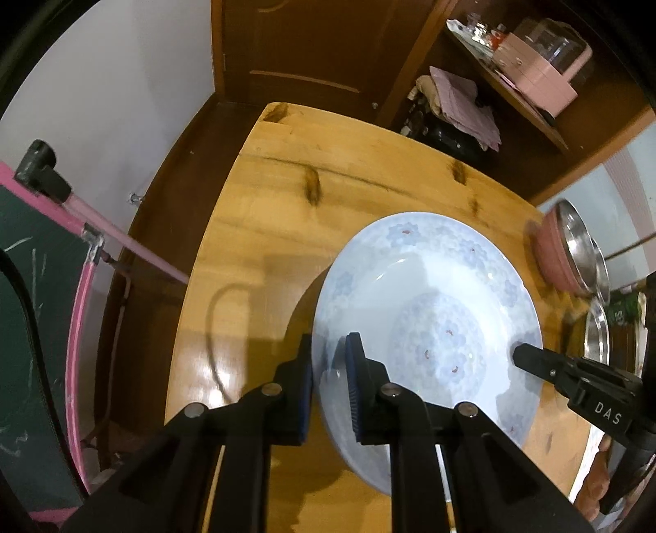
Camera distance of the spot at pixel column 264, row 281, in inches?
6.5 in
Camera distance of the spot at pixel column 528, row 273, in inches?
8.9 in
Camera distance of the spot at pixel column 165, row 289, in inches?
28.8 in
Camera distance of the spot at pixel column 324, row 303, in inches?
4.5 in
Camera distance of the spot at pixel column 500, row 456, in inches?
1.7 in
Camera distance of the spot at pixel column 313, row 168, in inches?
7.8 in
